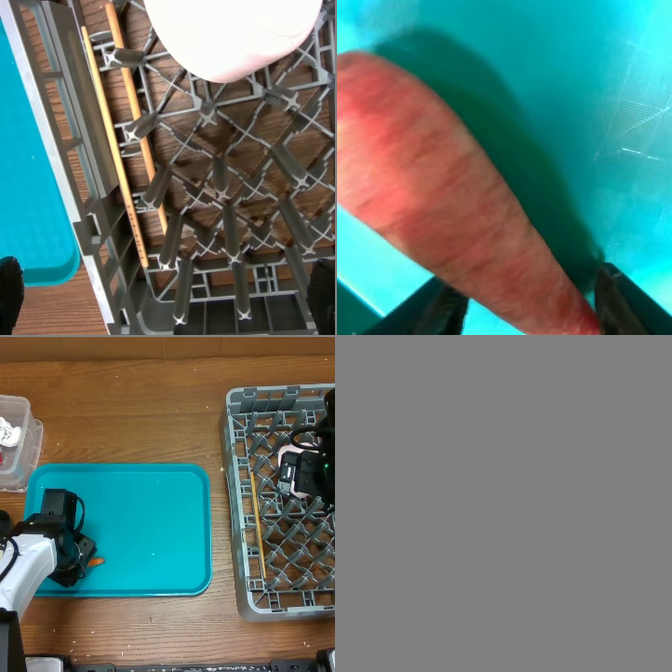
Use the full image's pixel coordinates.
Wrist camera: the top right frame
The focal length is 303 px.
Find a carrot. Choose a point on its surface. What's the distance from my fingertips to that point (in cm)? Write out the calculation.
Where the fingertips would meet: at (530, 275), depth: about 9.5 cm
Carrot: at (421, 186), depth: about 6.0 cm
Forward = object depth - fingertip depth = 6.0 - 9.5 = -3.5 cm
Right of the fingertips: about -2.1 cm
Down from the fingertips: about -3.0 cm
Distance = sqrt(forward^2 + right^2 + down^2) = sqrt((-3.5)^2 + (-2.1)^2 + (-3.0)^2) = 5.1 cm
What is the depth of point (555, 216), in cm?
8.9
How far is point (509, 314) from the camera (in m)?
0.078
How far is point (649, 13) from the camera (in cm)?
6.8
